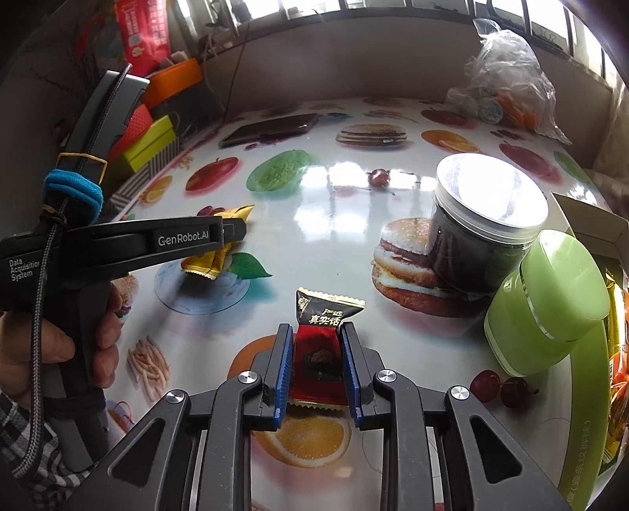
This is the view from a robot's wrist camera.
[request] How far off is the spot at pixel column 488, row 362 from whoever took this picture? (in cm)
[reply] 9.9
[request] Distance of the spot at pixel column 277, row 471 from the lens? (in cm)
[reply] 9.0
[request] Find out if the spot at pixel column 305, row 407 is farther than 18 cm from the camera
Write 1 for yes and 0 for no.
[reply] 0
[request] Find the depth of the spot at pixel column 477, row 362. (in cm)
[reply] 10.1
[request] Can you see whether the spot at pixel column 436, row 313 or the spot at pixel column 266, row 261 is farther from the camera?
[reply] spot at pixel column 266, row 261
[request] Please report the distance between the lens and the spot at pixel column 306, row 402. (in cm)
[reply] 10.3
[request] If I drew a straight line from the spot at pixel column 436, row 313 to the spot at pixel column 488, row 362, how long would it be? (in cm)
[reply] 4.4
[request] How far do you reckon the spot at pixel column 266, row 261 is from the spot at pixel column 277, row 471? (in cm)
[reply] 14.0
